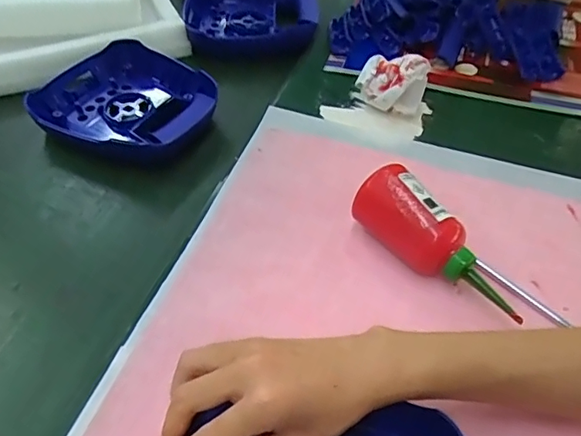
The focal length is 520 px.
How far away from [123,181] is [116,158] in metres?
0.03

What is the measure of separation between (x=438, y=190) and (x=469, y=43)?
262mm

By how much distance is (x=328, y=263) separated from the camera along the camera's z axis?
1.537ft

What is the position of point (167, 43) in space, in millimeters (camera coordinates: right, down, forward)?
(-157, -224, 678)

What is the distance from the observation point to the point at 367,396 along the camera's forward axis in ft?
1.02

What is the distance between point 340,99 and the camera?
62.4 cm

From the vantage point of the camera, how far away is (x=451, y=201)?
525 millimetres

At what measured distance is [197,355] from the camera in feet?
1.07

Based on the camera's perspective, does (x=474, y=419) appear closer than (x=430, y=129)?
Yes

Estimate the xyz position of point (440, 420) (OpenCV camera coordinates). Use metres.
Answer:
(0.100, 0.135, 0.335)

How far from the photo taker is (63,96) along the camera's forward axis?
618mm

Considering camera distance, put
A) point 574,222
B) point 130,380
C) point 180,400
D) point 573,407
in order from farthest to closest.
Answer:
point 574,222
point 130,380
point 573,407
point 180,400

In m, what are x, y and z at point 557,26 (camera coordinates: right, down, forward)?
(0.368, -0.263, 0.704)

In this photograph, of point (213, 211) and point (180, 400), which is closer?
point (180, 400)

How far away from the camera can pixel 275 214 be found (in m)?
0.51

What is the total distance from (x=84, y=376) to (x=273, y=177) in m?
0.26

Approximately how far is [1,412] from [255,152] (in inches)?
12.79

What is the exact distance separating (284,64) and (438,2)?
0.731ft

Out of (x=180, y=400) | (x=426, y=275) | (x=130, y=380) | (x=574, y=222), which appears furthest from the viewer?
(x=574, y=222)

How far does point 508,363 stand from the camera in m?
0.34

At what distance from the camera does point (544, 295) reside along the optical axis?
1.476 ft

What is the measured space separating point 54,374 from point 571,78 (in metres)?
0.66

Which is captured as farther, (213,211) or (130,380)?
(213,211)
